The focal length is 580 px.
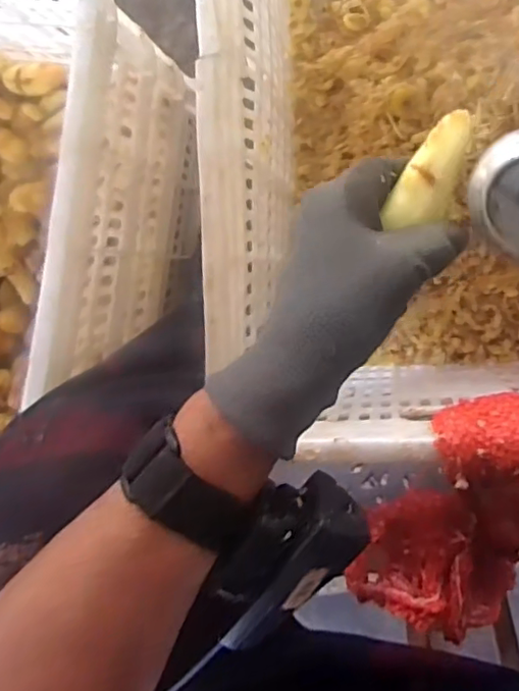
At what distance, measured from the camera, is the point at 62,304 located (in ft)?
1.508

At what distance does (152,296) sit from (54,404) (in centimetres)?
30.3

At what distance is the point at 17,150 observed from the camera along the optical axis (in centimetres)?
67.2

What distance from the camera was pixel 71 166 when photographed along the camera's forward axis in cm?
43.6

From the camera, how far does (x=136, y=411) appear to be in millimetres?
348

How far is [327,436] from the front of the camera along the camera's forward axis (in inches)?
16.30

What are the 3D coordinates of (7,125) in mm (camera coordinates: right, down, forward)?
(-275, -258, 683)

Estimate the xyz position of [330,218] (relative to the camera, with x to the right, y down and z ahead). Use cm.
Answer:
(3.2, -5.7, 24.4)

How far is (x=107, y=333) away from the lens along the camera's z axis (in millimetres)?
556

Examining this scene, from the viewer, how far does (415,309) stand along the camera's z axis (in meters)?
0.615

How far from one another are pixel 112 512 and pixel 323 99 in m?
0.513

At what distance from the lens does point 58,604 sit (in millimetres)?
257

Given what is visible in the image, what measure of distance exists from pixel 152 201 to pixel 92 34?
197 mm

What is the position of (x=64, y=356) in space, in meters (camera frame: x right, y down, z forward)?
(-0.135, -0.003, 0.478)

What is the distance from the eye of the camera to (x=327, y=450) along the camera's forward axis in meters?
0.410

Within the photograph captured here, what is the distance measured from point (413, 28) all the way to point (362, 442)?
451 mm
